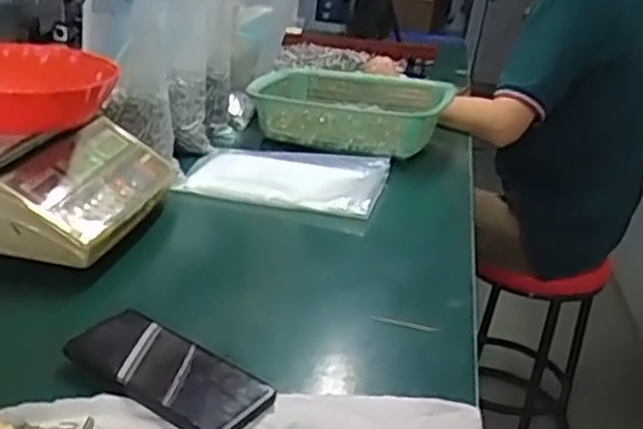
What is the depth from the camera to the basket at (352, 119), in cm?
118.2
